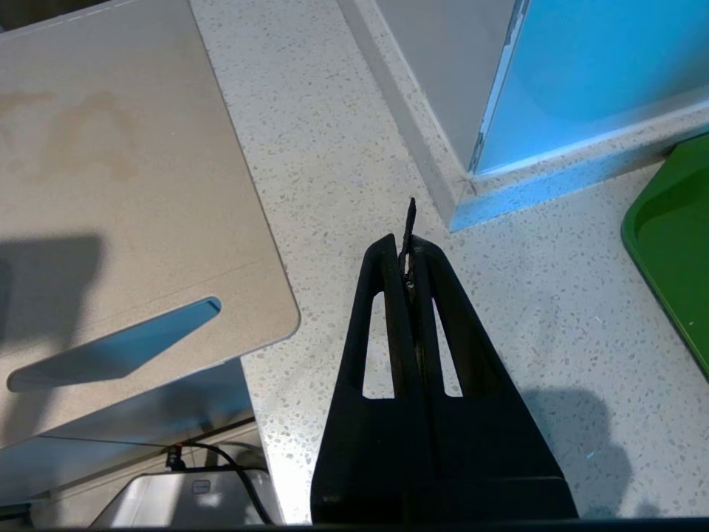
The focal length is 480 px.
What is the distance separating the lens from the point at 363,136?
39.5cm

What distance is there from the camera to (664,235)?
349 mm

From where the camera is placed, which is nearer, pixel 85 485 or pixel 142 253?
pixel 142 253

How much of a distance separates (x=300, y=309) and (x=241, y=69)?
24.6cm

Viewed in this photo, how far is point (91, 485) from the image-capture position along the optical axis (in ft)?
3.510

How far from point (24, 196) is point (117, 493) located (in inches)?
34.88

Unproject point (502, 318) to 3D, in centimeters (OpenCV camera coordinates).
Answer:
(10.3, 3.6, 32.9)

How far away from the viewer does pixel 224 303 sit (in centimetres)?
33.7

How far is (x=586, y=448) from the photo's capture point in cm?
29.4

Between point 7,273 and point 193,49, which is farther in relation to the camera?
point 193,49

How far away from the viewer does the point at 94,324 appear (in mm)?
334

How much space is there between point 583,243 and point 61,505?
1212 mm

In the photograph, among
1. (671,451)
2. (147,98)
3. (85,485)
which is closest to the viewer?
(671,451)

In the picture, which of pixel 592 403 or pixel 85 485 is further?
pixel 85 485

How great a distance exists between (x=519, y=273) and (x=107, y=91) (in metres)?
0.377

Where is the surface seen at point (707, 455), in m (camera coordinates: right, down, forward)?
(0.219, 0.118, 0.289)

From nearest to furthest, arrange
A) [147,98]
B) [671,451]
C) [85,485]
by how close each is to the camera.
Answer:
[671,451] → [147,98] → [85,485]

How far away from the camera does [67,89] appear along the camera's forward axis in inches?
16.51

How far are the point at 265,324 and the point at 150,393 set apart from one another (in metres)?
0.091

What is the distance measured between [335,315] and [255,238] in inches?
3.35

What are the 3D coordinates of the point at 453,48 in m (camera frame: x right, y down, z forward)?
(0.059, -0.131, 0.286)

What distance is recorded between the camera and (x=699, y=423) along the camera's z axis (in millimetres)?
297

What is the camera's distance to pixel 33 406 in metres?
0.315
